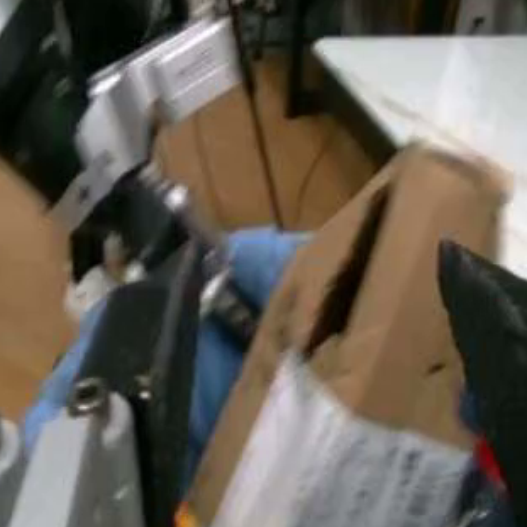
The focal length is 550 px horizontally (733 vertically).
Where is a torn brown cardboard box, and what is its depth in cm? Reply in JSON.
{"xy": [339, 432], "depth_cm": 20.2}
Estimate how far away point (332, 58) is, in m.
0.684
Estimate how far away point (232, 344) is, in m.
0.306
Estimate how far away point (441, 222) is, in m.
0.190
